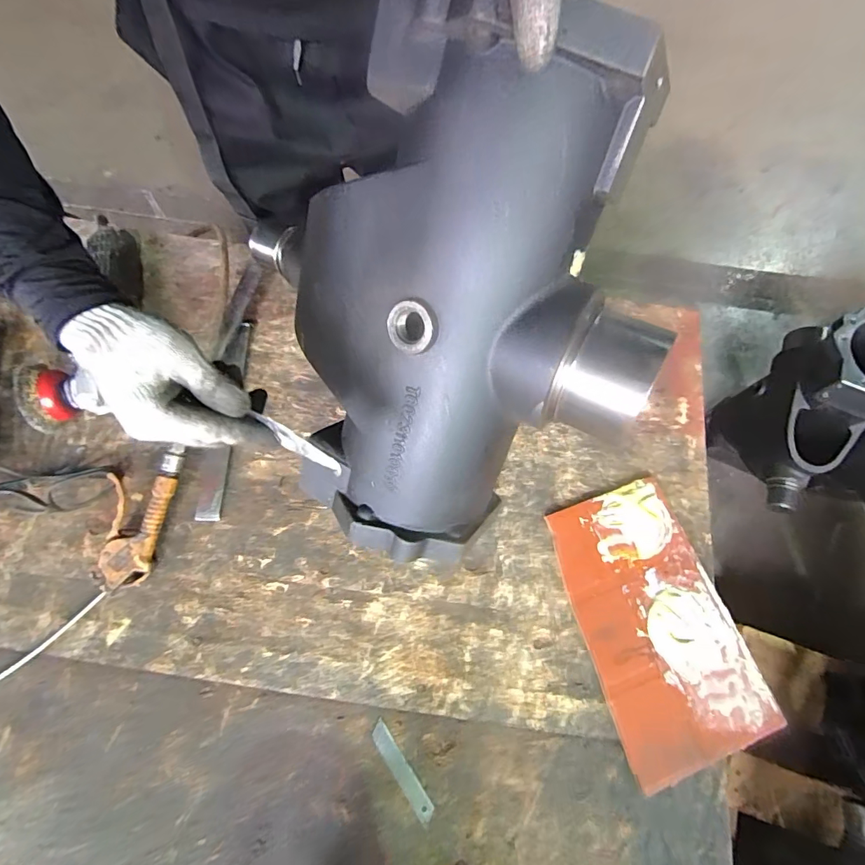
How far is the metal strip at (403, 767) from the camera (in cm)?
47.3
